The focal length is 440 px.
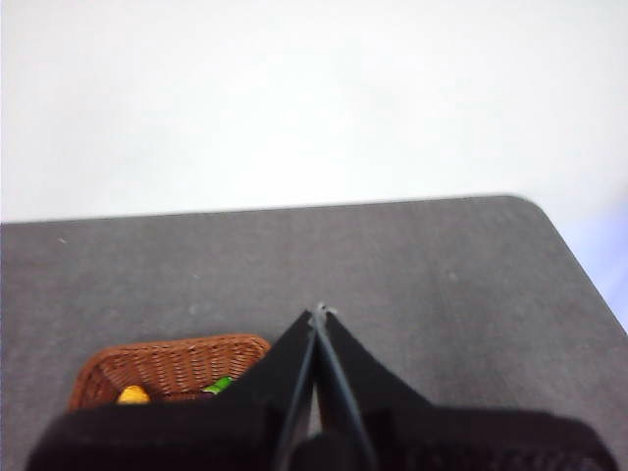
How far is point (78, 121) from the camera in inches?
22.54

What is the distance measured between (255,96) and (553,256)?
1.561 feet

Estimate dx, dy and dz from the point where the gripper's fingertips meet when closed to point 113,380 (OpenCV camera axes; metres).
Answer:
(-0.212, 0.123, 0.320)

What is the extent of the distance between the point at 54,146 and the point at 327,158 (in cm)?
36.9

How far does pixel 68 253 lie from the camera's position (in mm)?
634

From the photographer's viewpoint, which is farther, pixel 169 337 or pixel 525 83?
pixel 525 83

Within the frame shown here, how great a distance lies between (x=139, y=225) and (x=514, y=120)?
575mm

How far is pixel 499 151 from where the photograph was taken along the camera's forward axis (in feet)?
2.211

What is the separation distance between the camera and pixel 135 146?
605 millimetres

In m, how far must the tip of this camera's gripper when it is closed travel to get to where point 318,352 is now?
0.021

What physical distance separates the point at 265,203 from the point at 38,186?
0.322 metres

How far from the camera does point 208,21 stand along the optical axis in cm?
50.8

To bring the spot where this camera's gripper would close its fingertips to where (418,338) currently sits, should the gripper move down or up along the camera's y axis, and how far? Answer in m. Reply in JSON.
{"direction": "down", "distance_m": 0.101}

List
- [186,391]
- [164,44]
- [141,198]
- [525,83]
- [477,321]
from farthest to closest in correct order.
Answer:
[141,198] > [525,83] > [477,321] > [164,44] > [186,391]

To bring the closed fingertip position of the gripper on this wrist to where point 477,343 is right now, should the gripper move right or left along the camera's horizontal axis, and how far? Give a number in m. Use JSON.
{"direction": "right", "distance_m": 0.188}

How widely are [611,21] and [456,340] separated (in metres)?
0.445

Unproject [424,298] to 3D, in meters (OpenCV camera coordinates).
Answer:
(0.135, 0.085, 0.584)

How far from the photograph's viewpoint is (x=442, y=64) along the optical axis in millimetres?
571

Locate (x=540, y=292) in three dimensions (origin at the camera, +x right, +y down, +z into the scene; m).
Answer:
(0.291, 0.078, 0.593)

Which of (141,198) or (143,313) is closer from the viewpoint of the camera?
(143,313)

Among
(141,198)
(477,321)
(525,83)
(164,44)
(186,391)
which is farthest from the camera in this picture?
(141,198)

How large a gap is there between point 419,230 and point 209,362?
1.218ft

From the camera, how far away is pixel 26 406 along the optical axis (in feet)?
1.549

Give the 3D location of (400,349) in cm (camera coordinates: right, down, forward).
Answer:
(9.4, 13.8, 52.8)

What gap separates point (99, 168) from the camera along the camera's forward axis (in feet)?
2.044

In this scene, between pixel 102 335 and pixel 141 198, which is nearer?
pixel 102 335

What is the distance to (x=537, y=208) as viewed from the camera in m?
0.723
